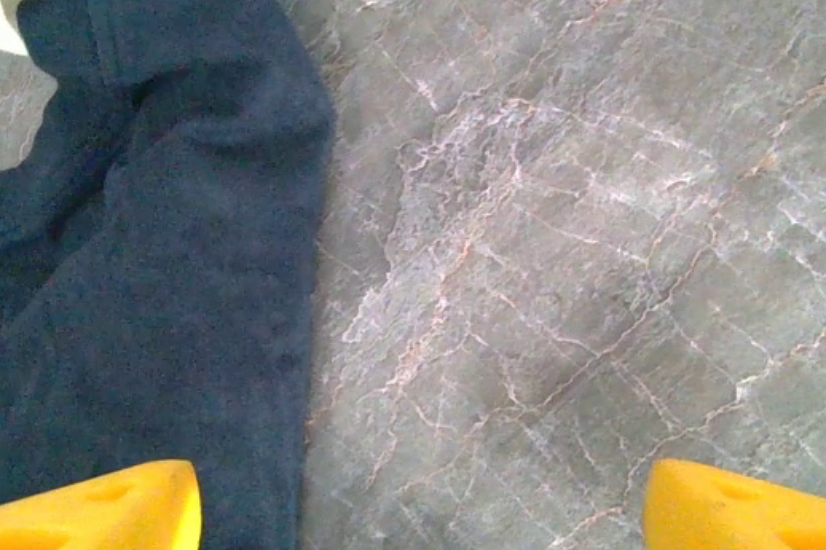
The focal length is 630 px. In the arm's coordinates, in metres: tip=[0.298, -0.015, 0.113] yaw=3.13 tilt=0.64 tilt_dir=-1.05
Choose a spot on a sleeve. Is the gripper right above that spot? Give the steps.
Sleeve: at (176, 86)
Spot straight below the gripper: (539, 400)
Offset right in the picture ≈ -0.105 m
Offset up in the picture ≈ 0.098 m
Picture right, in the arm's axes = (cos(yaw), sin(yaw)) = (cos(3.13), sin(3.13)) = (-1.000, 0.012)
Picture up, in the arm's axes = (-sin(yaw), cos(yaw)) = (-0.012, -1.000)
Move = offset right × picture right + offset up × picture up = -0.105 × (-1.000, 0.012) + 0.098 × (-0.012, -1.000) = (0.104, -0.099) m
Target = tip + move = (0.298, -0.015) + (0.104, -0.099) = (0.402, -0.114) m
Length of the move = √(0.104² + (-0.099)²) = 0.144 m
Lined up (within 0.02 m)? 0.144 ≥ 0.02, so no
